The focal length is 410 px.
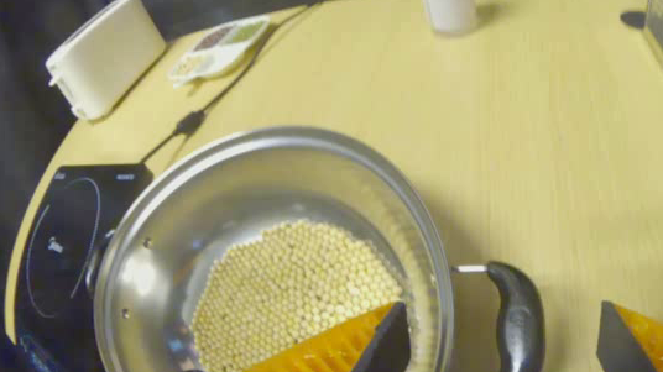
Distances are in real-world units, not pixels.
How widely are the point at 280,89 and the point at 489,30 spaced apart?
0.269 meters

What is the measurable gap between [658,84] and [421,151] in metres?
0.236

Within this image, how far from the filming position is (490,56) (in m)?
0.376

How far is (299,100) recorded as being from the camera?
0.452m

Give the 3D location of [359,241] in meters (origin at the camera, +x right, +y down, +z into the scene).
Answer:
(0.018, 0.044, 0.284)

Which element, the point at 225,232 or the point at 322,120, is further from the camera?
the point at 322,120

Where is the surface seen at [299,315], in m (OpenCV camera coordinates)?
(-0.030, 0.104, 0.280)

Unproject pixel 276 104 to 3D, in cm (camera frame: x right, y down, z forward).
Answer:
(-7.0, -10.4, 46.6)

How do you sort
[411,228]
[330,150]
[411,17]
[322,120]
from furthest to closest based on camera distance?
[411,17] → [322,120] → [330,150] → [411,228]

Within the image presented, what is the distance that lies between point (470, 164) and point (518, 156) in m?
0.039

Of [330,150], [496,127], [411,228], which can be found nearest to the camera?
[411,228]

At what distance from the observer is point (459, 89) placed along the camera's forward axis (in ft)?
1.176

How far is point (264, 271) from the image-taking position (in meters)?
0.316

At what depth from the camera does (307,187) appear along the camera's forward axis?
29.7 centimetres

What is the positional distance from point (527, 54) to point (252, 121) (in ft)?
1.050

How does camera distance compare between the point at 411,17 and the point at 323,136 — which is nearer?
the point at 323,136

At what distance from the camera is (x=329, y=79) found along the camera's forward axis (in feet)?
1.503

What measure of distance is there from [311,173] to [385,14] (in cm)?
37.2

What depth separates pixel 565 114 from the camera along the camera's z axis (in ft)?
0.936

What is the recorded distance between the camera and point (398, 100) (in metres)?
0.383

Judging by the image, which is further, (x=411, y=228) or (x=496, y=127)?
(x=496, y=127)

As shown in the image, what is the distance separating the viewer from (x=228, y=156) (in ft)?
0.982

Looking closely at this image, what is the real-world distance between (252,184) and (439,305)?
0.626 feet
